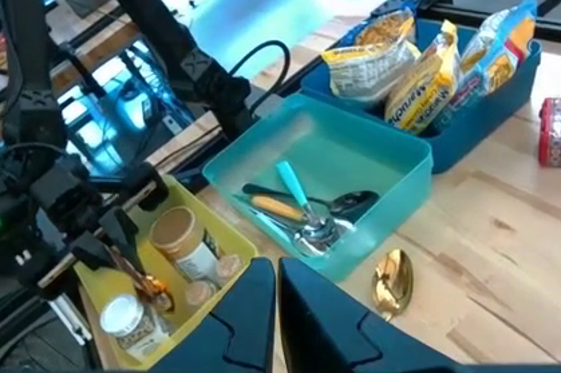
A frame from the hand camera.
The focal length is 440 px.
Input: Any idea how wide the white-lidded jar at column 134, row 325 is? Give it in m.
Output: The true width of the white-lidded jar at column 134, row 325 is 0.045 meters.
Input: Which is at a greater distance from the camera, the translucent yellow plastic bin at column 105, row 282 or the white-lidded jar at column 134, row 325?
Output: Ranking the translucent yellow plastic bin at column 105, row 282 and the white-lidded jar at column 134, row 325 by depth, the farther comes out as the translucent yellow plastic bin.
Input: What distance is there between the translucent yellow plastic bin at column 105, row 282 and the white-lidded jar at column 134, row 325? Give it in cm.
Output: As the crow flies, the translucent yellow plastic bin at column 105, row 282 to the white-lidded jar at column 134, row 325 is 18.9 centimeters.
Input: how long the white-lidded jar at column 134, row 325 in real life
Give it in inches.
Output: Lengthwise, the white-lidded jar at column 134, row 325 comes in at around 2.7 inches.
